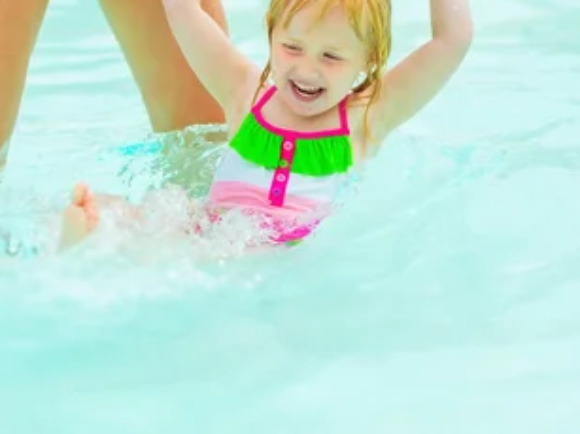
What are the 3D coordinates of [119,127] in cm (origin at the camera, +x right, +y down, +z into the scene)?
(-43, -23, 381)

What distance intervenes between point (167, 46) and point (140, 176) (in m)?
0.38

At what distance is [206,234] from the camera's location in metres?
2.74

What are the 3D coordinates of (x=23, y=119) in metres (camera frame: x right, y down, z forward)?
(-0.69, -0.25, 3.90)

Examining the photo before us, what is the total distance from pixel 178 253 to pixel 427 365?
0.49m

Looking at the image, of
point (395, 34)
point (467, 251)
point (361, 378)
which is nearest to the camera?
point (361, 378)

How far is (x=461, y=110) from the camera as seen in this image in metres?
3.98

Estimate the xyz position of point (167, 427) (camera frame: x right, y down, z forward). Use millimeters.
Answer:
(-183, 313, 2263)

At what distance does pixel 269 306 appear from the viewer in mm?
2645

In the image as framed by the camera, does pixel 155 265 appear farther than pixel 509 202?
No

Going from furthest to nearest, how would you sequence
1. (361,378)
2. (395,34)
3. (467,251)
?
(395,34)
(467,251)
(361,378)

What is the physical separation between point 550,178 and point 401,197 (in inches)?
14.5

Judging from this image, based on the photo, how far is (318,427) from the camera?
2.27m

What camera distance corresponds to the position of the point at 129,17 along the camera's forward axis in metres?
2.97

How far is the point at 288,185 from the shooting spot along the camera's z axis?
277 centimetres

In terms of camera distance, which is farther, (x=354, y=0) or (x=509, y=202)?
(x=509, y=202)

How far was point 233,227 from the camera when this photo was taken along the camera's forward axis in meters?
2.74

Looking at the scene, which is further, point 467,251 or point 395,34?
point 395,34

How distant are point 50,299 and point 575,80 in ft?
6.85

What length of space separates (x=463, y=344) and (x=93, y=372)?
620 mm

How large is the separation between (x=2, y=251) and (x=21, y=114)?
1.31 metres

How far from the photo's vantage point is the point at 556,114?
3890 mm

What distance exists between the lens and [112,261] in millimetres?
2596
